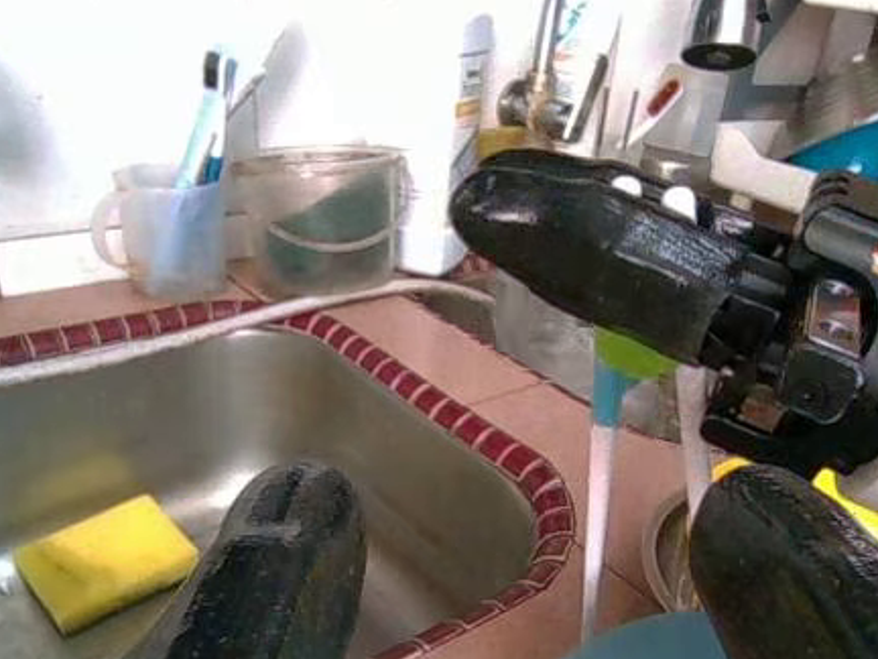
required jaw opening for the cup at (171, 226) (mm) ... 90
